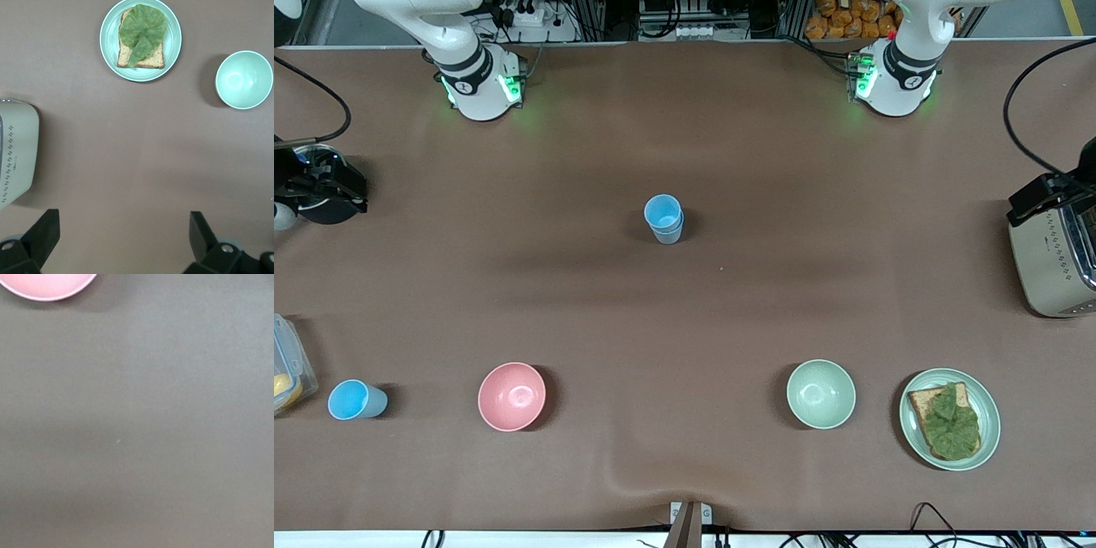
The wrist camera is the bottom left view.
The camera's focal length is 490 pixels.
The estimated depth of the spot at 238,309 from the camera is 560 millimeters.
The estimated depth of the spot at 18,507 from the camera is 598 millimeters.
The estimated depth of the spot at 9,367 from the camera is 584 millimeters.
